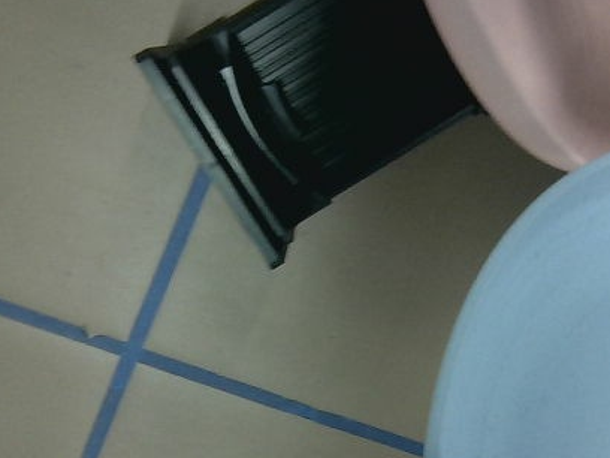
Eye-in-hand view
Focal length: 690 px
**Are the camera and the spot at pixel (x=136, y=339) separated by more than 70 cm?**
Nope.

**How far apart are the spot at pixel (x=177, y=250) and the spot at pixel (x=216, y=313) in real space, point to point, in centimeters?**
Roughly 5 cm.

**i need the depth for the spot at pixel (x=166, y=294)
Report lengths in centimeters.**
Roughly 43 cm.

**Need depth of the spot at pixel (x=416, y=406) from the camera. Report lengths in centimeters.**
Roughly 46 cm.

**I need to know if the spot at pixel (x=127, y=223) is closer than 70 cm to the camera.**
Yep.

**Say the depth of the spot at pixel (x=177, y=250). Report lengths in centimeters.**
Roughly 42 cm.

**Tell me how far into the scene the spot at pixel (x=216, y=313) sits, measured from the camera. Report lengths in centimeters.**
Roughly 43 cm.

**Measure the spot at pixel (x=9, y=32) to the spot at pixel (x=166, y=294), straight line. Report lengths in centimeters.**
Roughly 17 cm.

